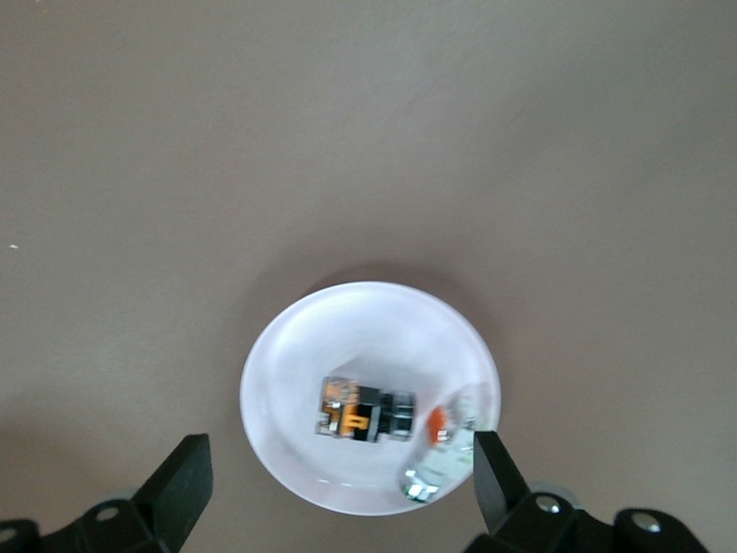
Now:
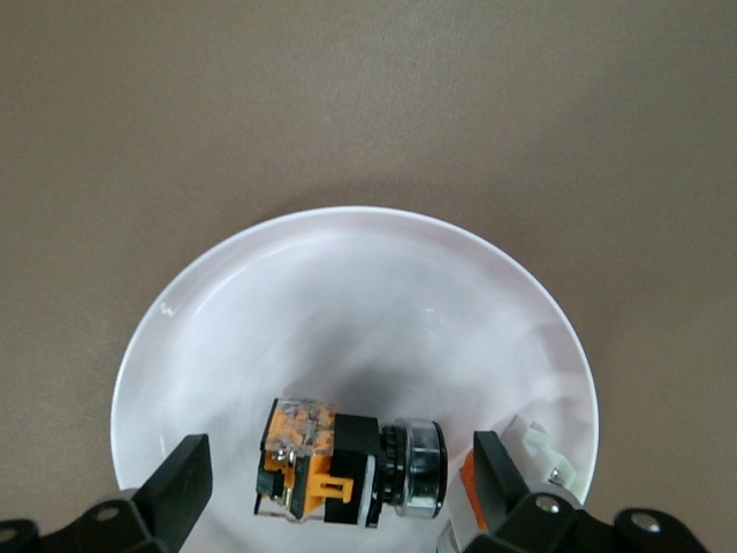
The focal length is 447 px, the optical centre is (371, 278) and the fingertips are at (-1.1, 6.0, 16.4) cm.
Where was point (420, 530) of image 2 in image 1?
[400, 446]
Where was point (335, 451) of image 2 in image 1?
[359, 403]
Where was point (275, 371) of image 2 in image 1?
[326, 362]
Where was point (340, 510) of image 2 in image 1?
[358, 433]
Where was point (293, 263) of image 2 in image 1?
[335, 307]
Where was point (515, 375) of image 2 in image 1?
[456, 369]
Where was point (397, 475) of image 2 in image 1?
[389, 417]
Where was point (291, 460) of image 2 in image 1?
[336, 407]
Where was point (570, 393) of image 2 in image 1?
[486, 380]
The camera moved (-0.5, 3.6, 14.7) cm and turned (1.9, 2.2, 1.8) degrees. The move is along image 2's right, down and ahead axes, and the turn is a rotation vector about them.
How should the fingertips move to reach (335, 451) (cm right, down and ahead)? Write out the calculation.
In image 1: (359, 403)
Lens distortion: small
Without the rotation = (359, 403) rotated by (-1.9, -2.2, -1.8) degrees = (346, 420)
Parallax in y = 420 - 451 = -31 px
Pixels from centre = 420 - 278 = 142 px
Depth = (focal length · move down - pixels from centre · move ahead) / parallax = (447 · 3.6 - 142 · 14.7) / (-31) = (1609.2 - 2087.4) / (-31) = -478.2 / (-31) = 15.4 cm
Right of the camera = (x - centre x) · depth / focal length = (335 - 371) · 15.4 / 447 = -1.2 cm
Down from the camera = (y - centre y) · depth / focal length = (451 - 278) · 15.4 / 447 = 6.0 cm
Offset = (right, down, depth) - fingertips = (-1.2, 6.0, 15.4) - (-1.1, 6.0, 16.4) = (-0.1, 0.0, -1.0) cm
Is that point where the fingertips would close? yes
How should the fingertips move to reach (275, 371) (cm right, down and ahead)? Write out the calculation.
In image 1: (326, 362)
Lens distortion: small
Without the rotation = (326, 362) rotated by (-1.9, -2.2, -1.8) degrees = (311, 380)
Parallax in x = 311 - 275 = 36 px
Pixels from centre = 311 - 371 = -60 px
Depth = (focal length · move right - pixels from centre · move ahead) / parallax = (447 · (-0.5) - (-60) · 14.7) / 36 = (-223.5 - (-882)) / 36 = 658.5 / 36 = 18.3 cm
Right of the camera = (x - centre x) · depth / focal length = (275 - 371) · 18.3 / 447 = -3.9 cm
Down from the camera = (y - centre y) · depth / focal length = (371 - 278) · 18.3 / 447 = 3.8 cm
Offset = (right, down, depth) - fingertips = (-3.9, 3.8, 18.3) - (-1.1, 6.0, 16.4) = (-2.8, -2.2, 1.9) cm
Is that point where the fingertips would close? no
